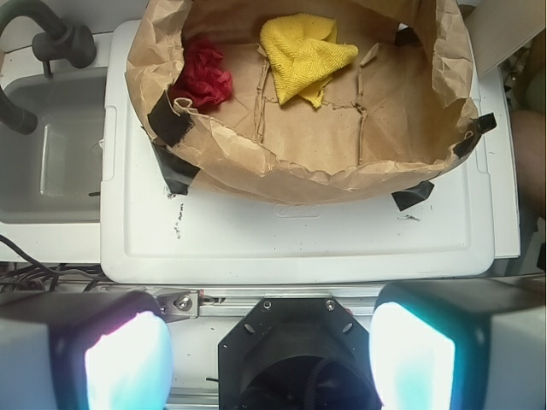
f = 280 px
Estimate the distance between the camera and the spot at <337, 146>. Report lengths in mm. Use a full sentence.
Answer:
Looking through the camera, the spot at <337, 146> is about 303 mm away.
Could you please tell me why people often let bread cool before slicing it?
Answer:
Cooling lets the inside of the bread set, so it slices cleanly instead of turning gummy.
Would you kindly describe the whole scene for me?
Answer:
An open brown paper bag, held with pieces of black tape, sits on a white surface with a yellow cloth and a crumpled red item inside it. A grey sink with a dark tap is on the left. Parts of a black gripper with brightly glowing sides are visible along the bottom.
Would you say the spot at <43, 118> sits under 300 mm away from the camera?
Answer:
no
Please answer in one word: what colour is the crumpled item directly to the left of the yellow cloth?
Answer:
Red
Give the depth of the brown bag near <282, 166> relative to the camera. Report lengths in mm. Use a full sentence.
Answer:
The depth at the brown bag near <282, 166> is 163 mm.
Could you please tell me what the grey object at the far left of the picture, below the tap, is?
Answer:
A grey sink basin
